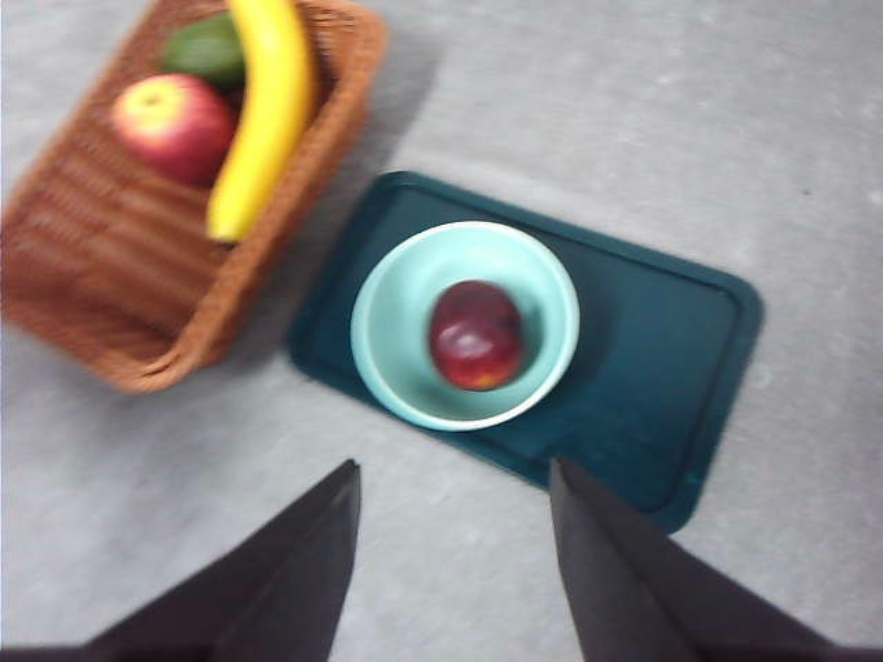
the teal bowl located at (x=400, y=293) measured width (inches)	5
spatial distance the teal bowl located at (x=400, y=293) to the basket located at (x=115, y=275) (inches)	9
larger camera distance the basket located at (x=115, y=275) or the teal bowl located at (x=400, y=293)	basket
